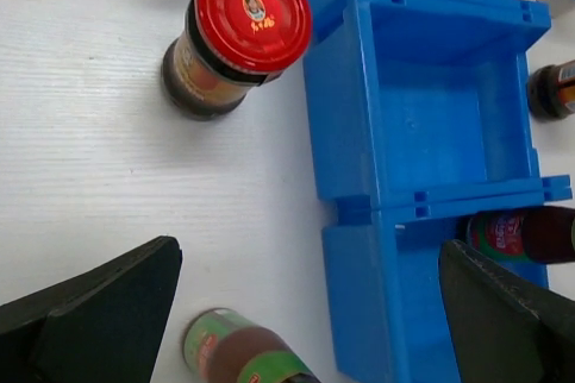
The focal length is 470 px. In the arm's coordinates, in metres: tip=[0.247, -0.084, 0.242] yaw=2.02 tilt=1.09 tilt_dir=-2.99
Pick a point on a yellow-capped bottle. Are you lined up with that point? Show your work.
Yellow-capped bottle: at (256, 378)
Where the gripper would land, going straight down: (167, 251)
Offset right in the image ≈ 0.018 m
Offset up in the image ≈ -0.063 m
Image right, in the arm's axes = (cos(yaw), sin(yaw)) = (cos(2.02), sin(2.02)) = (-0.434, 0.901)
Image up, in the arm's axes = (-sin(yaw), cos(yaw)) = (-0.901, -0.434)
Move = offset right * image right + offset up * image up = 0.018 * (-0.434, 0.901) + (-0.063) * (-0.901, -0.434) = (0.049, 0.044) m
New position = tip + move = (0.247, -0.084) + (0.049, 0.044) = (0.296, -0.040) m
Length of the move = sqrt(0.049^2 + 0.044^2) = 0.066 m
Lined up (within 0.02 m)? 0.066 >= 0.02, so no
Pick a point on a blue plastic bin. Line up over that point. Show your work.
Blue plastic bin: at (416, 77)
Where the gripper would land, going straight down: (167, 251)
Offset right in the image ≈ 0.232 m
Offset up in the image ≈ 0.175 m
Image right, in the arm's axes = (cos(yaw), sin(yaw)) = (cos(2.02), sin(2.02)) = (-0.434, 0.901)
Image up, in the arm's axes = (-sin(yaw), cos(yaw)) = (-0.901, -0.434)
Move = offset right * image right + offset up * image up = 0.232 * (-0.434, 0.901) + 0.175 * (-0.901, -0.434) = (-0.258, 0.133) m
New position = tip + move = (0.247, -0.084) + (-0.258, 0.133) = (-0.011, 0.049) m
Length of the move = sqrt((-0.258)^2 + 0.133^2) = 0.290 m
Lined up to begin with (within 0.02 m)? 0.290 >= 0.02, so no
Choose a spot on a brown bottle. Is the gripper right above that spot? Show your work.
Brown bottle: at (548, 233)
Where the gripper would land, going straight down: (167, 251)
Offset right in the image ≈ 0.283 m
Offset up in the image ≈ 0.016 m
Image right, in the arm's axes = (cos(yaw), sin(yaw)) = (cos(2.02), sin(2.02)) = (-0.434, 0.901)
Image up, in the arm's axes = (-sin(yaw), cos(yaw)) = (-0.901, -0.434)
Move = offset right * image right + offset up * image up = 0.283 * (-0.434, 0.901) + 0.016 * (-0.901, -0.434) = (-0.137, 0.248) m
New position = tip + move = (0.247, -0.084) + (-0.137, 0.248) = (0.110, 0.164) m
Length of the move = sqrt((-0.137)^2 + 0.248^2) = 0.283 m
Lined up (within 0.02 m)? 0.283 >= 0.02, so no
